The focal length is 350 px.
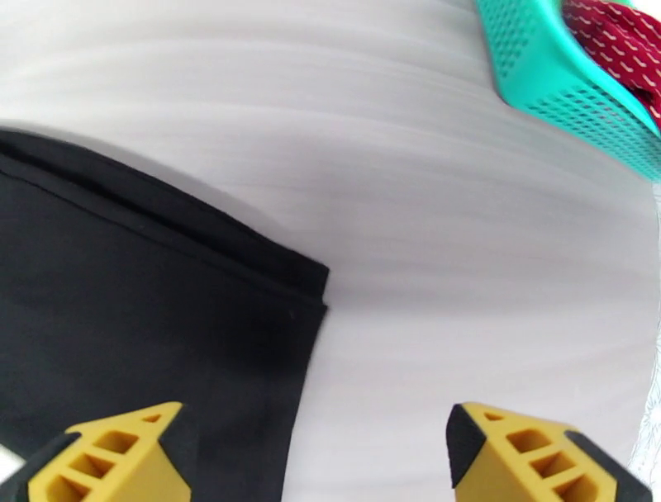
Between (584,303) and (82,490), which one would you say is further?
(584,303)

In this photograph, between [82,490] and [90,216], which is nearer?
[82,490]

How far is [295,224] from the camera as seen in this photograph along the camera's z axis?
185 millimetres

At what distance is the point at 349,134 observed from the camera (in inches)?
7.73

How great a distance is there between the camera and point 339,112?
7.75 inches

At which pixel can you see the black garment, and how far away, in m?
(141, 305), 0.164 m

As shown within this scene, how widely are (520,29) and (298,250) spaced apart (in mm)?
206

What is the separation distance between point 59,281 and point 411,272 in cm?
20.7

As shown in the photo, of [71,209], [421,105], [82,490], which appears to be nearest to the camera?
[82,490]

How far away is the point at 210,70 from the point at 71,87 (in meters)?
0.11

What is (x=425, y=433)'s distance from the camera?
185 mm

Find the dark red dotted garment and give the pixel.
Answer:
(620, 33)

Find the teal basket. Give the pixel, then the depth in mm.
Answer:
[562, 74], 144 mm

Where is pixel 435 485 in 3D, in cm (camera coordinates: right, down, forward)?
(7.2, 15.2, 18.2)

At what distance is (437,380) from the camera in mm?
189

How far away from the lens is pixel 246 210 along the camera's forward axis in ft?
0.60

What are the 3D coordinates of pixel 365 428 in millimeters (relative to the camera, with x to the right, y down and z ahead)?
(22, 98, 179)

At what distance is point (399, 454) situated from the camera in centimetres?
18.1

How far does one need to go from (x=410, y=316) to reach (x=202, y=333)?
113mm

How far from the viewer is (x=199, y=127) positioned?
0.18m
